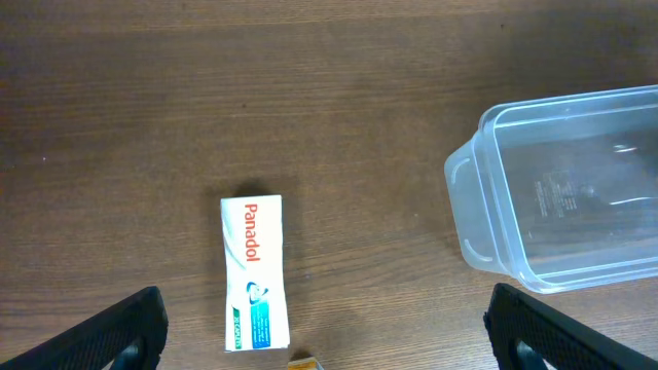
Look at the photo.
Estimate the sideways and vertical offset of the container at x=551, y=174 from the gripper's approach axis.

22.6 cm right; 6.5 cm down.

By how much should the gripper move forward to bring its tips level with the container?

23.8 cm.

